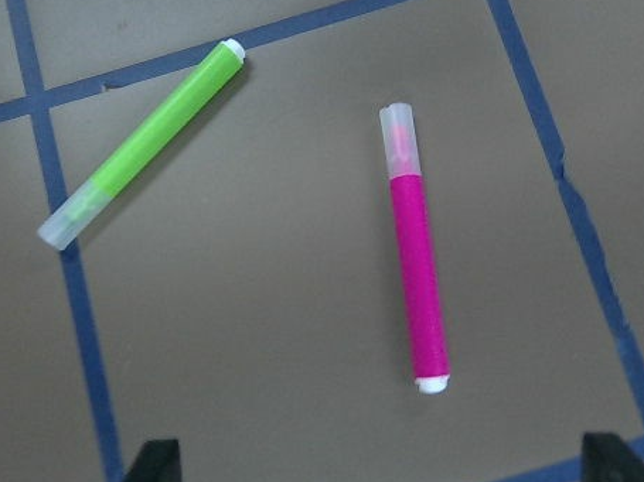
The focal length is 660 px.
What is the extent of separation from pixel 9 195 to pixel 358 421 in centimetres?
20.6

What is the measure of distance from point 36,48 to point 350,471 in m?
0.265

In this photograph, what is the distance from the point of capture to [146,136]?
316 mm

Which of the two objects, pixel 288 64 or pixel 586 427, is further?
pixel 288 64

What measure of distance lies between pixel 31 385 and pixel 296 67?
0.201m

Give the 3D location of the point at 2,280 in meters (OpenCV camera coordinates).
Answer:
(-0.157, 0.019, 0.326)

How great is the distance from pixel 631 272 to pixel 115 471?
25.6 centimetres

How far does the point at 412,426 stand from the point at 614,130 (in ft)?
0.558

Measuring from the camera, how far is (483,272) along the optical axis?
309 millimetres

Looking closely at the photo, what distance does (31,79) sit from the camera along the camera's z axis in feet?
1.116

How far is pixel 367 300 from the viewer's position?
1.022ft

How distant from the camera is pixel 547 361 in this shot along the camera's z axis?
0.302 meters

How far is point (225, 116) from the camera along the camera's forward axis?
1.081ft

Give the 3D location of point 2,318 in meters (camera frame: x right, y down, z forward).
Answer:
(-0.156, 0.038, 0.323)

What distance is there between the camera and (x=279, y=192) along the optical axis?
0.322 meters

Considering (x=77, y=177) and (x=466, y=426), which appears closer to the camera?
(x=466, y=426)

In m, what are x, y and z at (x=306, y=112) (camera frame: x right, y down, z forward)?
(-0.008, -0.064, 0.327)

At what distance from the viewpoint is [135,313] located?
1.045ft

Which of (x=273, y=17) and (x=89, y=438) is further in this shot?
(x=273, y=17)

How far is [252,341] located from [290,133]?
0.103 m

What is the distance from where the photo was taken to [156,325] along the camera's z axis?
31.7 cm
